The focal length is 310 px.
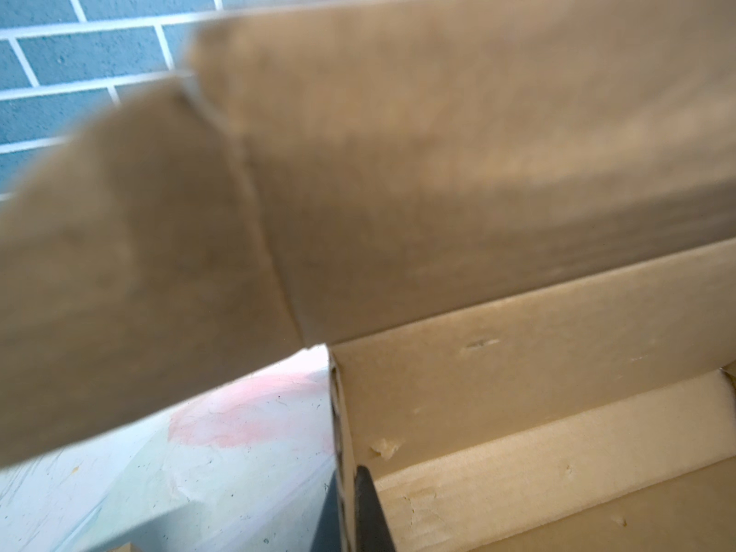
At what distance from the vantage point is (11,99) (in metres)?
0.302

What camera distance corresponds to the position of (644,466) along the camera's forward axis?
21.1 centimetres

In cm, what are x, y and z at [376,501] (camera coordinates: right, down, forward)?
(0.2, 5.0, 7.0)

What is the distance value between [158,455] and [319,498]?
0.149 meters

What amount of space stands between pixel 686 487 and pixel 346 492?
0.264 meters

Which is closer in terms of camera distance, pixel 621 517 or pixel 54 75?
pixel 621 517

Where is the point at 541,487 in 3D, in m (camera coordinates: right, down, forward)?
(0.111, 0.128, 0.197)

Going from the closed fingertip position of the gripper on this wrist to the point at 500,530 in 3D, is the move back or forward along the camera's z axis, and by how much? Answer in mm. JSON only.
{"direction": "forward", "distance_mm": 93}

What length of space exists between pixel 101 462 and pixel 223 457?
11.1 centimetres

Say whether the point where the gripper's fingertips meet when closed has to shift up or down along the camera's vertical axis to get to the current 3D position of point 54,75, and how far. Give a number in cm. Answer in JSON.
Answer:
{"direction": "up", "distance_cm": 24.7}

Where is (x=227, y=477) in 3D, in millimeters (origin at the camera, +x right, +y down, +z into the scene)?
(-108, 145, 221)

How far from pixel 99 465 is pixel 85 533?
5.4 centimetres

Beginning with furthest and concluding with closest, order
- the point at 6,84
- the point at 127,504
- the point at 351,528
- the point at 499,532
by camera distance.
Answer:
the point at 6,84
the point at 127,504
the point at 499,532
the point at 351,528

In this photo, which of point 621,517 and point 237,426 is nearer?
point 621,517

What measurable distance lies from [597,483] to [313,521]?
18.9 cm

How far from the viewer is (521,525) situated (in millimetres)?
184

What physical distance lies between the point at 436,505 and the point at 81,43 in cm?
49.3

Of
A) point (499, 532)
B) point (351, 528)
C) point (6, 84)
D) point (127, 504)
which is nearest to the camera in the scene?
point (351, 528)

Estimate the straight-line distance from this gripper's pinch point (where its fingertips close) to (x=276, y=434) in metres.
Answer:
0.189

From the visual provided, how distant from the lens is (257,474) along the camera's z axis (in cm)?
22.2

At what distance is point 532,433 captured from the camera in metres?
0.213

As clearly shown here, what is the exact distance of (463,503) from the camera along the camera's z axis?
0.612 ft

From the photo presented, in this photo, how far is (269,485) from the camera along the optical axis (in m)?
0.214

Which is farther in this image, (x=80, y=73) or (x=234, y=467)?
(x=80, y=73)

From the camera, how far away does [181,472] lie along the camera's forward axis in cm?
22.7

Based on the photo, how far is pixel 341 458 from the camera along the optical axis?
0.234ft

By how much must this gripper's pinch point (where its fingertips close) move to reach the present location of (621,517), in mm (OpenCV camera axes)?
(164, 81, 101)
